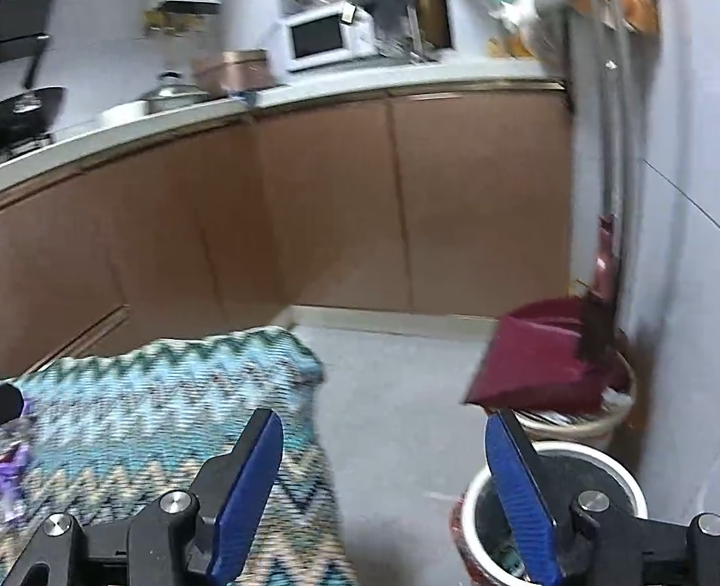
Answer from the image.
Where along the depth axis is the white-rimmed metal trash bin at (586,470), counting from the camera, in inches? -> It's roughly 20.5 in from the lens.
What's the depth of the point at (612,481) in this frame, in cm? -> Roughly 48.2 cm from the viewpoint.
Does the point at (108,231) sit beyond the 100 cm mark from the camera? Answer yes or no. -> No
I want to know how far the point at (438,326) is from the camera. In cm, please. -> It's 128.8 cm away.
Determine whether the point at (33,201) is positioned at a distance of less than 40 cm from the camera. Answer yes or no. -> No
